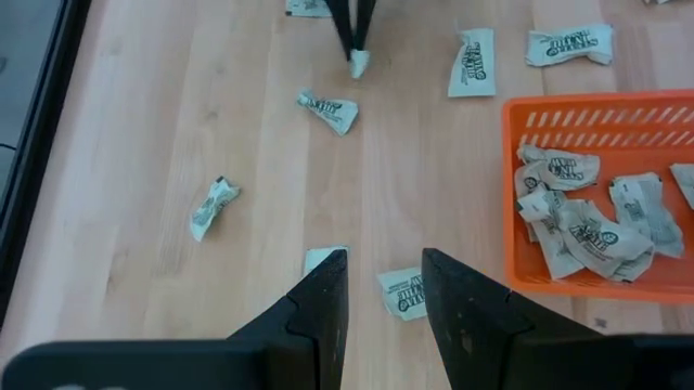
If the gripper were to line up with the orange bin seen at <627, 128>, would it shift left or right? right
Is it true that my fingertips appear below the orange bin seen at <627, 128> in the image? yes
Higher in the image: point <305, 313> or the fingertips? the fingertips
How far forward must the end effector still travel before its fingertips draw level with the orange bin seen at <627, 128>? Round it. roughly 12 cm
